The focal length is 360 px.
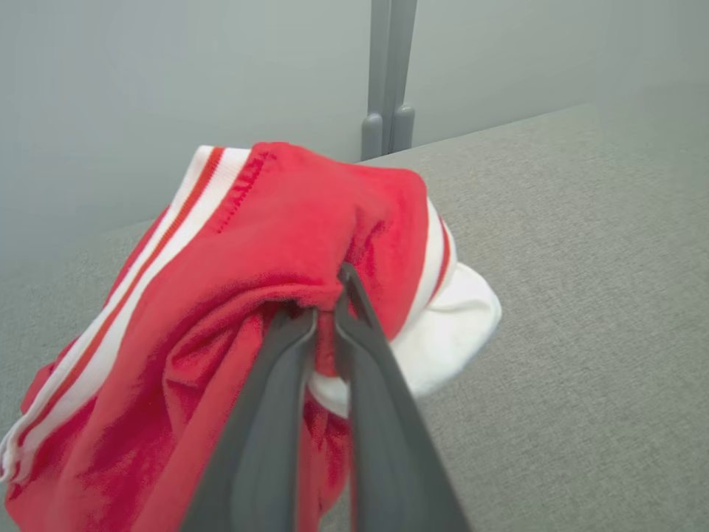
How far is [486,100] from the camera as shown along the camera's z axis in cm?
74.1

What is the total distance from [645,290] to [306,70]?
1.668ft

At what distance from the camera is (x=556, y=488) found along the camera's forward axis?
21.9cm

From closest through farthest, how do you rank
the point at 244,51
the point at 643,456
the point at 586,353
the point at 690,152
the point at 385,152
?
the point at 643,456
the point at 586,353
the point at 690,152
the point at 244,51
the point at 385,152

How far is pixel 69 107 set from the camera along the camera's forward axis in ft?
1.458

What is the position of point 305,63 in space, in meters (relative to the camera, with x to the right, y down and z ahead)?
(-0.075, -0.314, 0.539)

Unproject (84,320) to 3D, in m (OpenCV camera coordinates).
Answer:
(-0.220, 0.045, 0.269)

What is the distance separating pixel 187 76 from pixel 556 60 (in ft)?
2.281

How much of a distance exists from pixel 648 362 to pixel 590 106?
1.155 ft

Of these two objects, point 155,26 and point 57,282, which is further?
point 155,26

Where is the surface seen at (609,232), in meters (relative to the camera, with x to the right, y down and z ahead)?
(0.217, -0.029, 0.328)

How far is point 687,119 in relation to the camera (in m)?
0.447

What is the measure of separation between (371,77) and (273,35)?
18.3 cm

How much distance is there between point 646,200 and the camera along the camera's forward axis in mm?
354

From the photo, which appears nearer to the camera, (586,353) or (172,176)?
(586,353)

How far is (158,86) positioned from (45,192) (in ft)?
0.862

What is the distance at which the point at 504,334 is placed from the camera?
0.271 meters

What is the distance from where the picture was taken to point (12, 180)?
482 mm

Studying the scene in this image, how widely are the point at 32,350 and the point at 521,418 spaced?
36.3cm

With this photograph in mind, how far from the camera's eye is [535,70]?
0.728 meters

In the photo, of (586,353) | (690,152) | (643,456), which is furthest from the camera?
(690,152)

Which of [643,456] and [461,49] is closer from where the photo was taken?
[643,456]

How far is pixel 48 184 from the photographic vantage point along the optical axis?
0.509 metres
